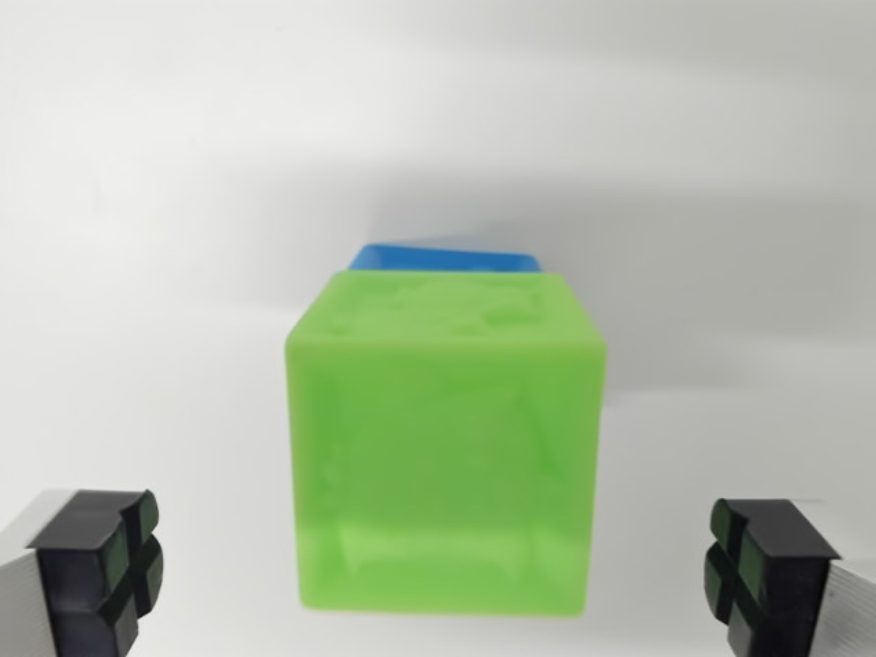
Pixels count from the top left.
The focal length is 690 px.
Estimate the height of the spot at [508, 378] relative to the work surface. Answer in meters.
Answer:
Its height is 0.102 metres.
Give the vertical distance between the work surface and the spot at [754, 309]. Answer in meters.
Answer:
Its height is 0.000 metres.
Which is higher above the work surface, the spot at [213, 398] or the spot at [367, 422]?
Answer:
The spot at [367, 422] is higher.
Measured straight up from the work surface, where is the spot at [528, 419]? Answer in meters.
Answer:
Its height is 0.102 metres.
